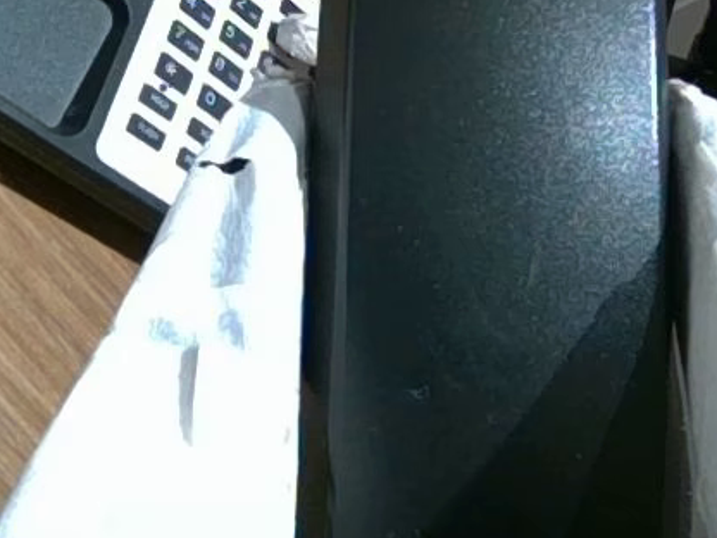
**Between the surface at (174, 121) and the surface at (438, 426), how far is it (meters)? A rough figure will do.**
0.32 meters.

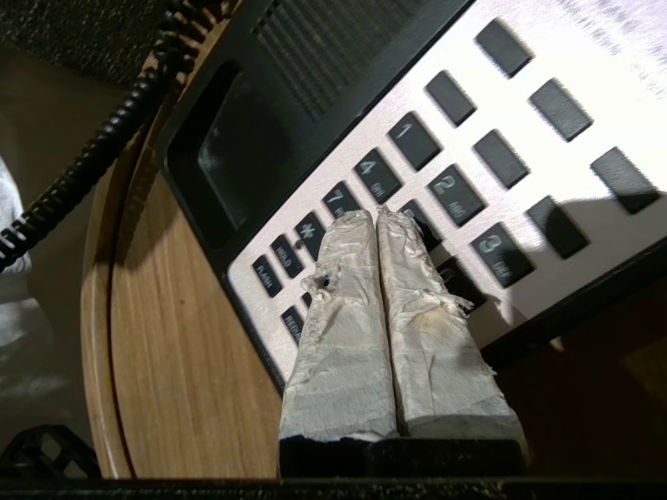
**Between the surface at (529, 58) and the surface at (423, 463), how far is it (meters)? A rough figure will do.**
0.10 meters.

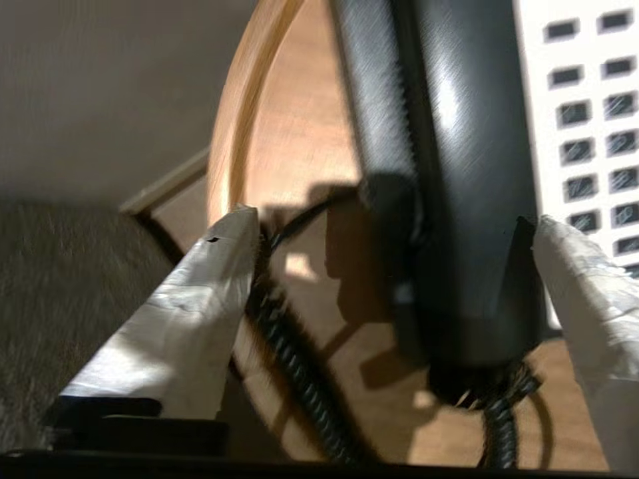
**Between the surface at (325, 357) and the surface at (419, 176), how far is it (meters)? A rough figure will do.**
0.10 meters.

